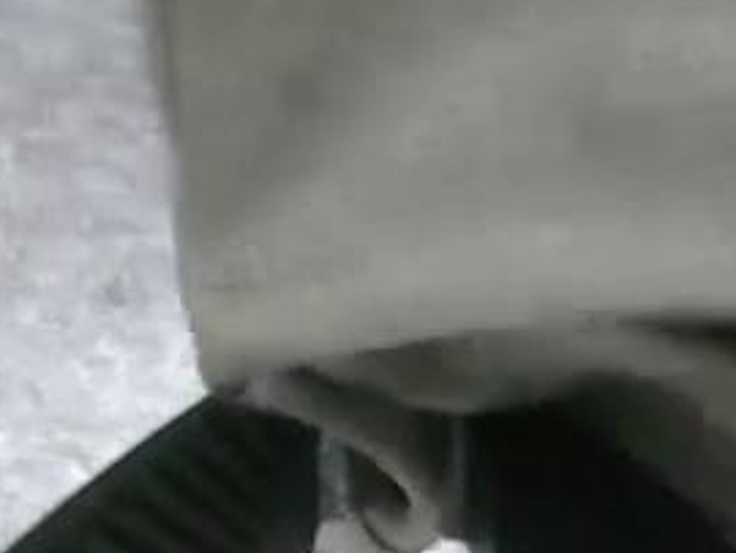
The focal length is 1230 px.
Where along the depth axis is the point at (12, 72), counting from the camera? 96 mm
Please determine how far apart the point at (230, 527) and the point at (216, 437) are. 13 mm
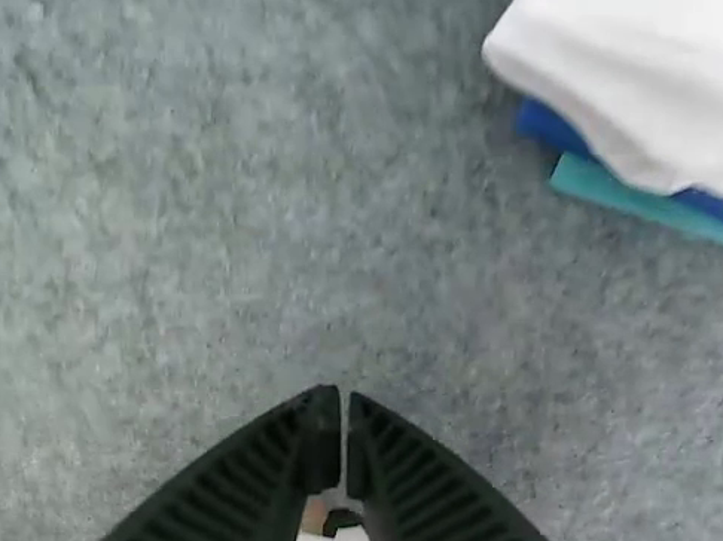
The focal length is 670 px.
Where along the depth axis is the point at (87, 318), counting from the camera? 235 mm
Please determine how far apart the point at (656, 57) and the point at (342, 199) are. 108 mm
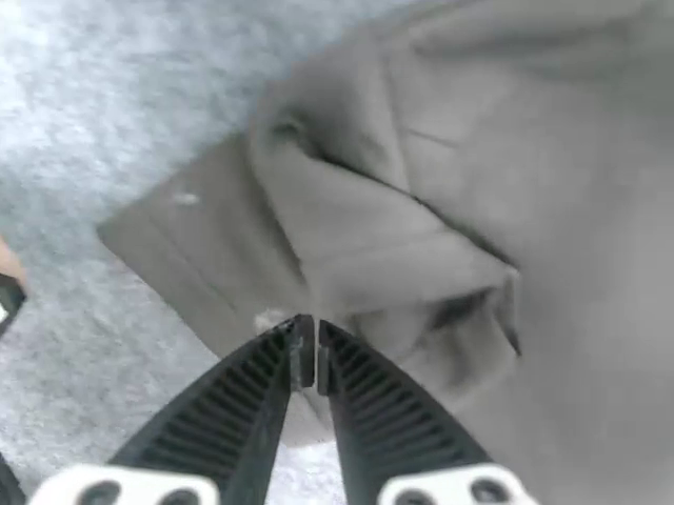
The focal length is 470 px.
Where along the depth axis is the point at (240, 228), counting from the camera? 159 mm
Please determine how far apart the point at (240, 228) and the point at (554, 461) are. 154 mm
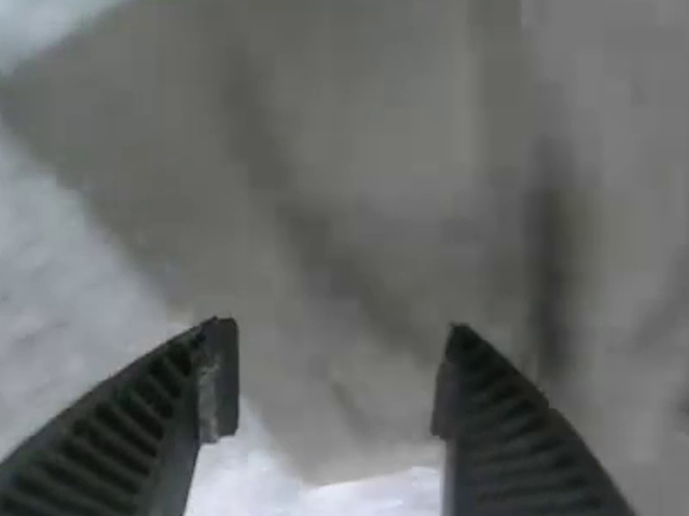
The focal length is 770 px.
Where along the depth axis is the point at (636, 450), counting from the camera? 188 mm
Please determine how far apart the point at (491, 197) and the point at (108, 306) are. 85 mm
